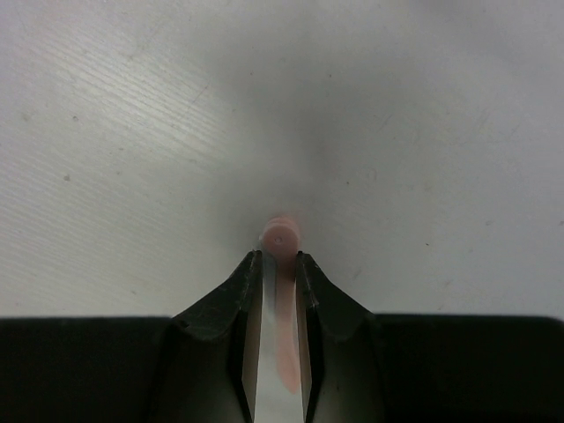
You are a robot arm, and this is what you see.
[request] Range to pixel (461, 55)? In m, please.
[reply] 0.126 metres
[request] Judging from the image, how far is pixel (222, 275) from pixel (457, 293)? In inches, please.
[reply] 4.8 inches
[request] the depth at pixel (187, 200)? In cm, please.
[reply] 14.6 centimetres
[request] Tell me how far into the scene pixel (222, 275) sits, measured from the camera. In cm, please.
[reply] 16.5 centimetres
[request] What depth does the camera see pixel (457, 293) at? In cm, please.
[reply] 18.1 centimetres
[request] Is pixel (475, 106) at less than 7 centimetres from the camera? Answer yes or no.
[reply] No
